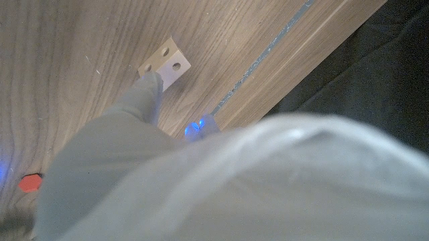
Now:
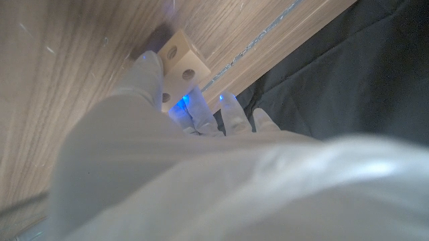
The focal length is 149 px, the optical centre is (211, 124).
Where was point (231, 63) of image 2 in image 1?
[233, 90]
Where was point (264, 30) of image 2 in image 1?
[256, 60]
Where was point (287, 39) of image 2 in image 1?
[286, 69]
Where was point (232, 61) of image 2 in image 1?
[234, 88]
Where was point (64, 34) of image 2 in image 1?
[107, 62]
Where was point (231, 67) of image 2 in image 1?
[234, 94]
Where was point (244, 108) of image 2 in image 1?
hidden
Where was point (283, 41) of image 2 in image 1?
[283, 70]
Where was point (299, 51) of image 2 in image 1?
[307, 81]
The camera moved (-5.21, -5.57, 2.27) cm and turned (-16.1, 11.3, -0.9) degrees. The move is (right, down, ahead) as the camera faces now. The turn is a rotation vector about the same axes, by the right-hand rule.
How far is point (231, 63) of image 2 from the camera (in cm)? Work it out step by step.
Same point in image 1: (233, 90)
Lens distortion: small, but non-square pixels can throw off triangulation
Depth ≈ 29.0 cm
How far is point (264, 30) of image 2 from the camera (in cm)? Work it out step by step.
Same point in image 1: (256, 60)
Lens distortion: small, but non-square pixels can throw off triangulation
Depth ≈ 24.9 cm
